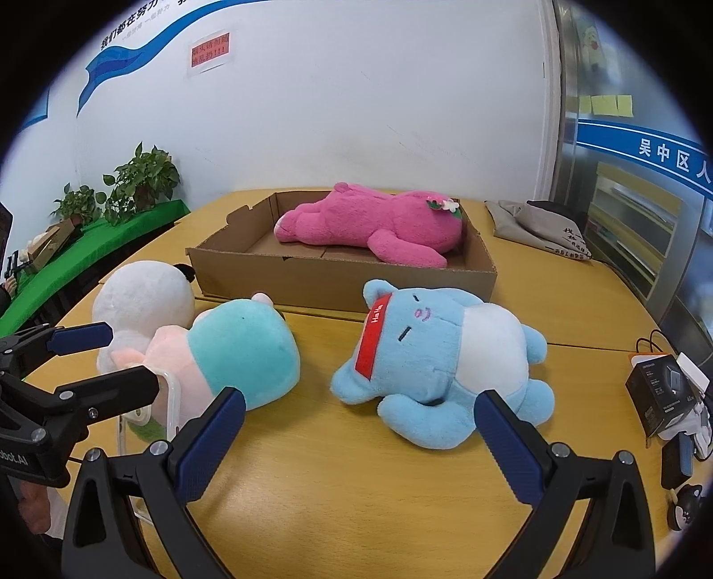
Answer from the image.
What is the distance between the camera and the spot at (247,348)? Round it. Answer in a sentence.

The spot at (247,348) lies at roughly 8 inches from the camera.

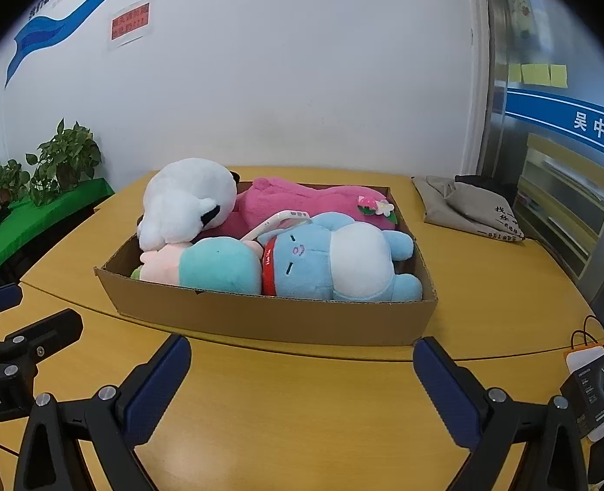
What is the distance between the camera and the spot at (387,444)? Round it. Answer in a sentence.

The spot at (387,444) lies at roughly 8 inches from the camera.

